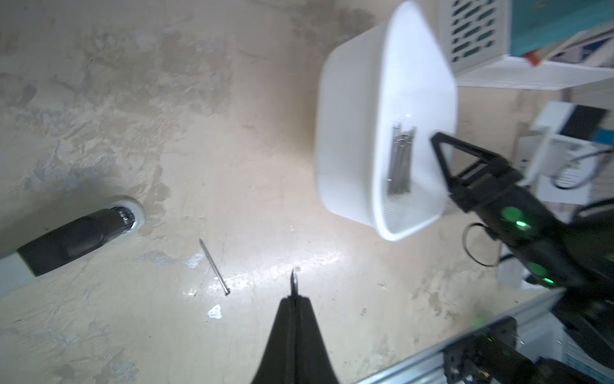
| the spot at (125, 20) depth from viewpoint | 8.2 inches |
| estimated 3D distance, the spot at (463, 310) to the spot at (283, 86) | 19.6 inches |
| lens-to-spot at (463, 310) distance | 16.2 inches |
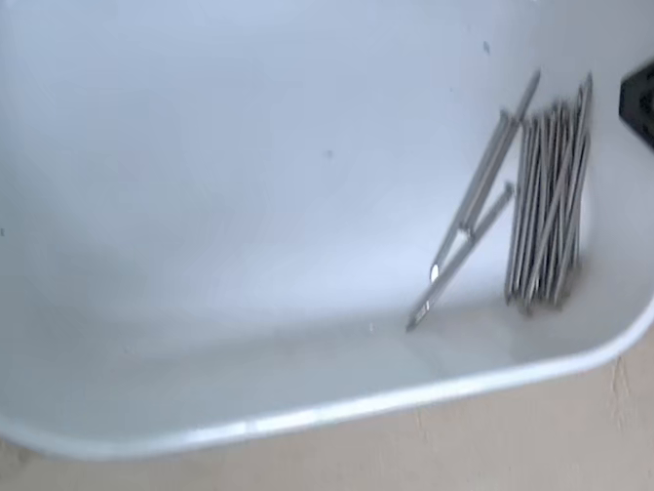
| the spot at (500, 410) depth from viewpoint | 11.0 inches |
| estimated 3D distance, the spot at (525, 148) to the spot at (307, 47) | 3.7 inches |
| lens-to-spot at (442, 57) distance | 11.2 inches |
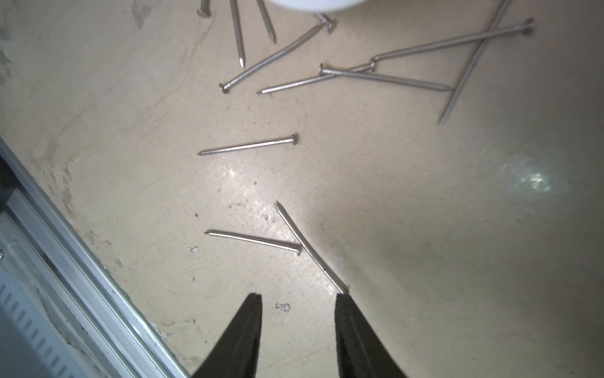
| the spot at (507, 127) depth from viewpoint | 4.5 inches |
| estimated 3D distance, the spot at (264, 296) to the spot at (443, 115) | 6.4 inches |
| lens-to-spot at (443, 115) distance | 4.7 inches |
